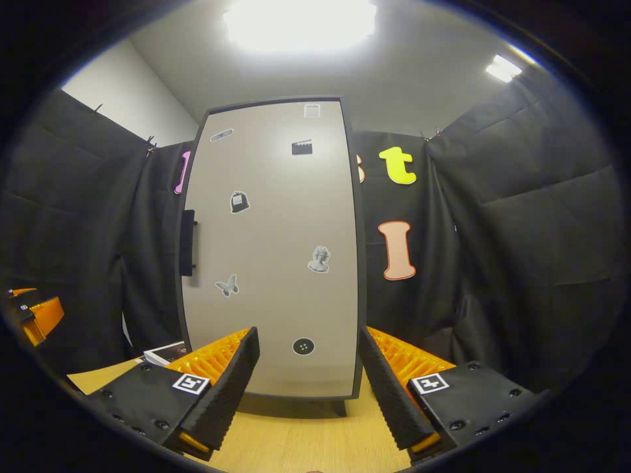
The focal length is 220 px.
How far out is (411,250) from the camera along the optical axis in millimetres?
936

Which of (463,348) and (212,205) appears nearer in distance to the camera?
(212,205)

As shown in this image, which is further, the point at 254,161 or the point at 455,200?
the point at 455,200

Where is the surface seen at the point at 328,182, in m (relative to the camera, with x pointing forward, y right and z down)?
(0.383, 0.025, -0.116)

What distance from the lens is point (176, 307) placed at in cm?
82.6

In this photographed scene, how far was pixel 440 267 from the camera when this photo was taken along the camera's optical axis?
853 mm

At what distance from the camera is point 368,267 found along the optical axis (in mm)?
937

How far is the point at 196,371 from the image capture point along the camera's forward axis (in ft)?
0.240

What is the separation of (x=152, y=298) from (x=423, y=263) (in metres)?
1.394

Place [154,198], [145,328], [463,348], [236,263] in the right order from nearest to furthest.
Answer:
[236,263] → [463,348] → [145,328] → [154,198]

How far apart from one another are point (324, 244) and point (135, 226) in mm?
1210

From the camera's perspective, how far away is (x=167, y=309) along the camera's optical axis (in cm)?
81.3

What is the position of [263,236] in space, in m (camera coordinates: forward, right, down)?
(0.367, -0.092, -0.001)

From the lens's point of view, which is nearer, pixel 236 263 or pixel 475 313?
pixel 236 263

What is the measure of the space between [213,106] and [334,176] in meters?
2.278

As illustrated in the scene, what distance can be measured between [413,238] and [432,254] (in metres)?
0.130

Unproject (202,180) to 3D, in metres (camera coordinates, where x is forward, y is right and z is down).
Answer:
(0.380, -0.235, -0.135)

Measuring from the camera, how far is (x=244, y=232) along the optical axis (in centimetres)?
36.8

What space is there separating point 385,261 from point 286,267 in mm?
694

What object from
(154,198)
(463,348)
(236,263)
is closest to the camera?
(236,263)

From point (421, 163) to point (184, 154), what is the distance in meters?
1.448

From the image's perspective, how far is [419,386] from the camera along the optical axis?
6.0 cm

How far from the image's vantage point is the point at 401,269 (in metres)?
0.928
